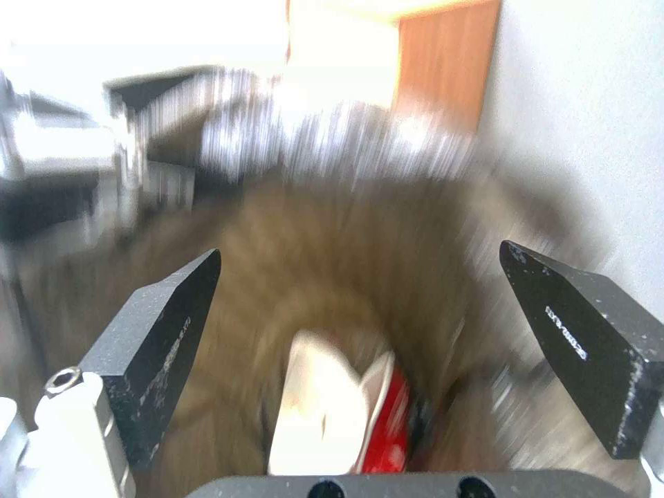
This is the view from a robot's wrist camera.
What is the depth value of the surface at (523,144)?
76.7 centimetres
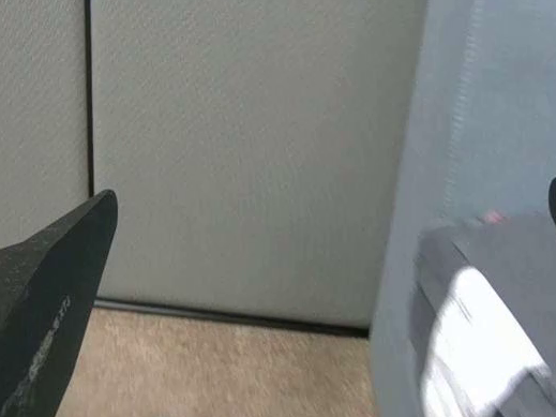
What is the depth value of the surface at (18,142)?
67.3 centimetres
